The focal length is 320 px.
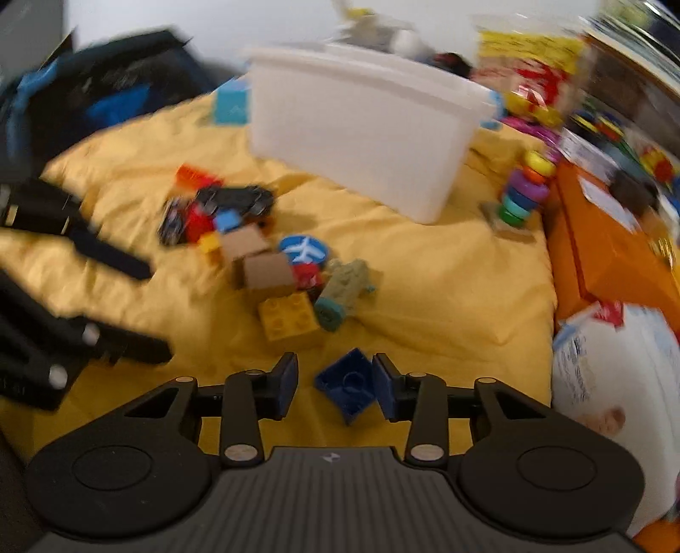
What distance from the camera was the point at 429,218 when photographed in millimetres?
292

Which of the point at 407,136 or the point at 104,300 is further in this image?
the point at 407,136

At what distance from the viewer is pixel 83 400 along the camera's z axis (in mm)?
133

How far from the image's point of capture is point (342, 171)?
30.1 centimetres

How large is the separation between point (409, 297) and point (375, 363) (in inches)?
4.33

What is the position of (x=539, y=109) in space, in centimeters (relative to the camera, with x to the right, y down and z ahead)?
(34.6, -30.2, 39.9)

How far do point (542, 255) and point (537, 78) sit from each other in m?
0.365

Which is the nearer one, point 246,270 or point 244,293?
point 246,270

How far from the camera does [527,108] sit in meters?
0.415

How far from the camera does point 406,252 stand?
262mm

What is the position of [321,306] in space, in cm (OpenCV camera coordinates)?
(-0.9, 1.1, 19.0)

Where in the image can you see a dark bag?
(106,98)

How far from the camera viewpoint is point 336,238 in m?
0.263

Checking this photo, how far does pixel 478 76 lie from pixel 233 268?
1.978 feet

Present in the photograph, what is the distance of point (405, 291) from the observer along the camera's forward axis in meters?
0.228

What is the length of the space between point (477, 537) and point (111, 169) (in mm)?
417

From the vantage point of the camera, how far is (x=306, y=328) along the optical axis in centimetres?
17.8

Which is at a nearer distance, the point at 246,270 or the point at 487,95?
the point at 246,270

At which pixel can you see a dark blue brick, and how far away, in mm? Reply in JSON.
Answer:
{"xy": [349, 389], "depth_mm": 163}
